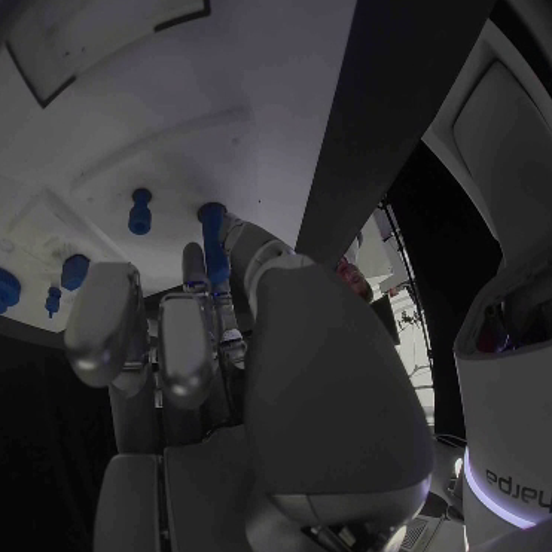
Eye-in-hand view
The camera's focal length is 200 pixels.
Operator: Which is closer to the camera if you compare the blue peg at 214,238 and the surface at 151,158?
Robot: The surface at 151,158
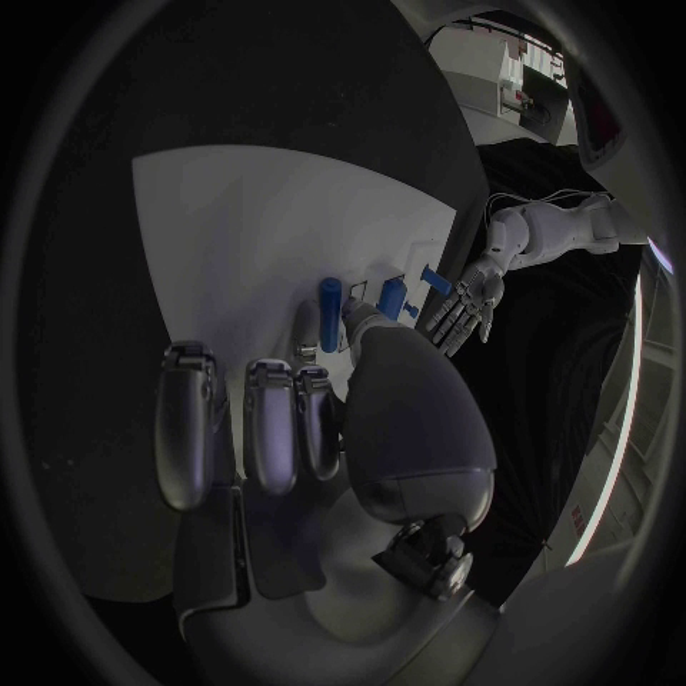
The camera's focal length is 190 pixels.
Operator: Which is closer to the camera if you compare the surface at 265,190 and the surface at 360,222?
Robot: The surface at 265,190
